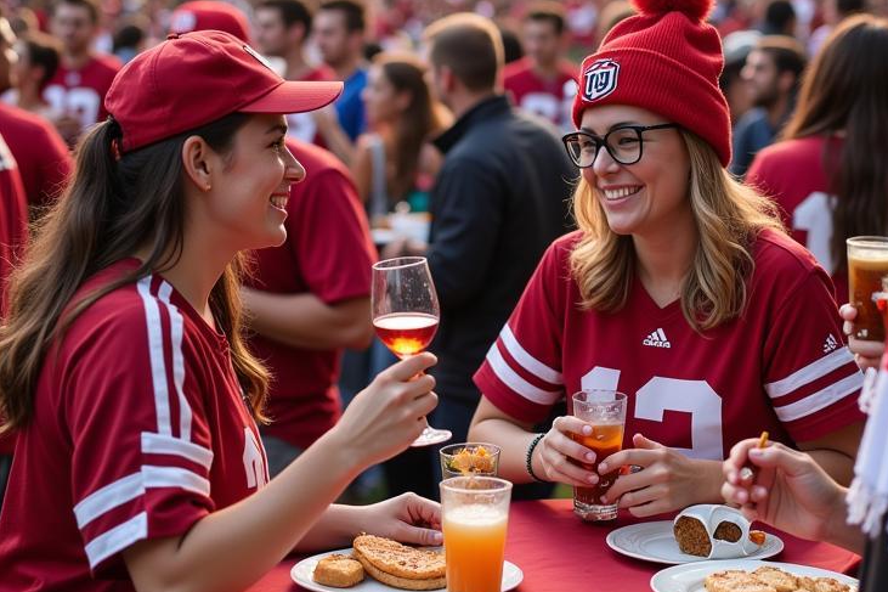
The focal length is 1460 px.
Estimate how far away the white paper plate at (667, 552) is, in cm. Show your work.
Edge pixels: (605, 544), (784, 544)
Real span: about 38.3 cm
Span in the image = 784 - 605 = 179 px
Depth = focal length * real span / span in the image = 1460 * 38.3 / 179 = 312.4 cm
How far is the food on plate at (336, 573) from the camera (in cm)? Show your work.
Edge pixels: (312, 573), (366, 573)
Real span: about 10.7 cm
Span in the image = 366 - 312 = 54 px
Depth = focal length * real span / span in the image = 1460 * 10.7 / 54 = 289.3 cm
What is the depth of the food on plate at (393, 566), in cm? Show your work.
Edge pixels: (353, 556), (446, 571)
Real span: about 19.0 cm
Span in the image = sqrt((446 - 353)^2 + (571 - 556)^2) = 94 px
Depth = focal length * real span / span in the image = 1460 * 19.0 / 94 = 295.1 cm
